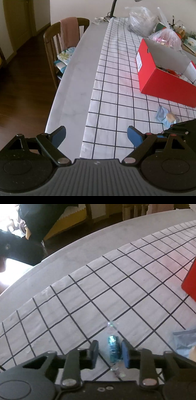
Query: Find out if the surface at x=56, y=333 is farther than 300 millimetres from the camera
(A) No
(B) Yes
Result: A
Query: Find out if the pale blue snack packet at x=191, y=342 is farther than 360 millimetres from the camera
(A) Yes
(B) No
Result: B
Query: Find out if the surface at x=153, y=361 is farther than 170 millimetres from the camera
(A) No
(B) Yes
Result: A
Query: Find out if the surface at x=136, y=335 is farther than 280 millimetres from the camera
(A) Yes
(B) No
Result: B
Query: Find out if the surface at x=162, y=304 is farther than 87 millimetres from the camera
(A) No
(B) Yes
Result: B
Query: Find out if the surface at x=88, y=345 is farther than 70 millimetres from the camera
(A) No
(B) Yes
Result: B
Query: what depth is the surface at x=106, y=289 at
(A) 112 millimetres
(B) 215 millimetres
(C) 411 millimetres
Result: B
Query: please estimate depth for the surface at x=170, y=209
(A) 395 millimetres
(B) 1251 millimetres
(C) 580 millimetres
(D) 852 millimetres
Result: C
